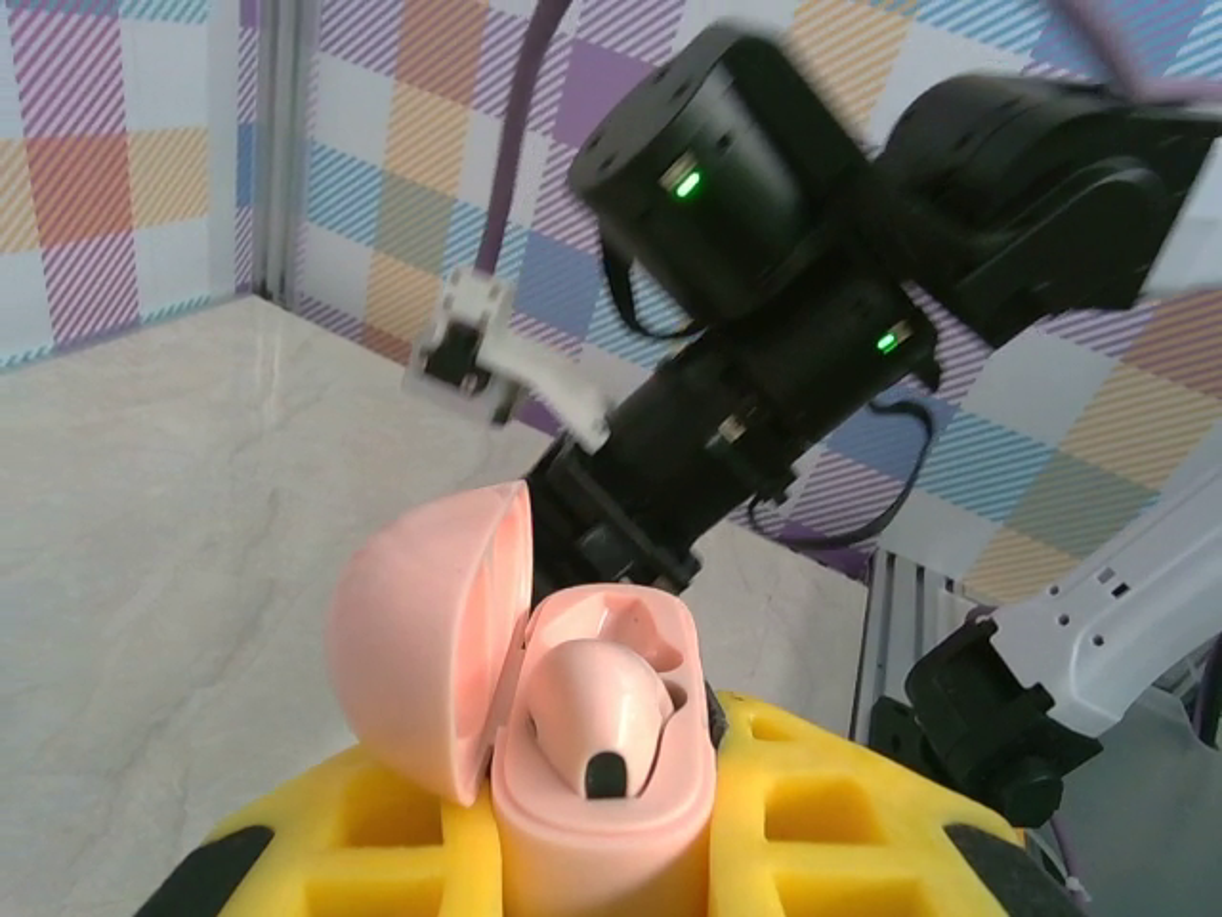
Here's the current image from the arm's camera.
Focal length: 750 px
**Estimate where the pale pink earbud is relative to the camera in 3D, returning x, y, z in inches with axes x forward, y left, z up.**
[2.5, 0.0, -0.8]

